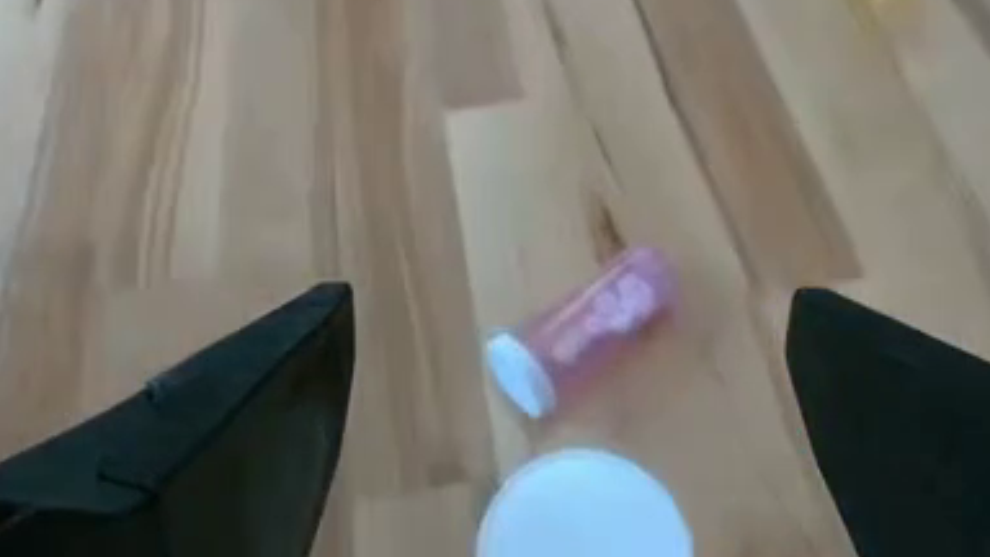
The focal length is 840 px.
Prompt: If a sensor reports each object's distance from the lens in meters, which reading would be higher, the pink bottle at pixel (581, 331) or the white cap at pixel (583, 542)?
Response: The pink bottle.

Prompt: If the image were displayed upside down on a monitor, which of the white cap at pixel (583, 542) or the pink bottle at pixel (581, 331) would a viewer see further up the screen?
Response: The white cap.

